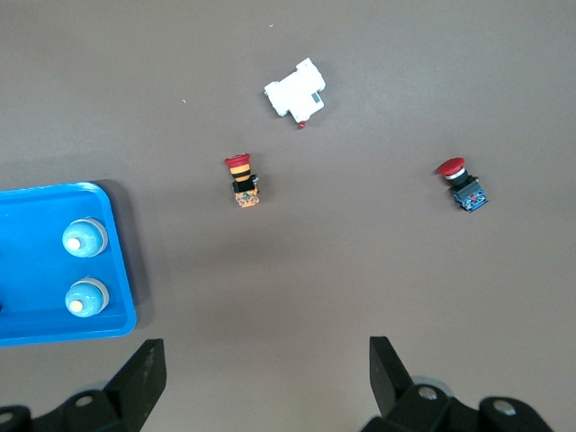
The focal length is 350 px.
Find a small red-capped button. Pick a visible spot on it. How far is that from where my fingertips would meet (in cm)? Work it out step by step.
Where the fingertips would meet: at (267, 344), depth: about 16.4 cm
Small red-capped button: at (451, 166), depth: about 50.1 cm
Forward = object depth - fingertip depth = 50.1 - 16.4 = 33.7 cm
Right of the fingertips: about 24.4 cm
Down from the fingertips: about -13.3 cm
Straight-line distance = sqrt(forward^2 + right^2 + down^2) = sqrt(33.7^2 + 24.4^2 + (-13.3)^2) = 43.7 cm
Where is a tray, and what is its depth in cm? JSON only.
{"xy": [39, 272], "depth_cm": 59.5}
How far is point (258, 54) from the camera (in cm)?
50.2
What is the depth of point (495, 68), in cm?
49.1
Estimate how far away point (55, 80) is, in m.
0.522
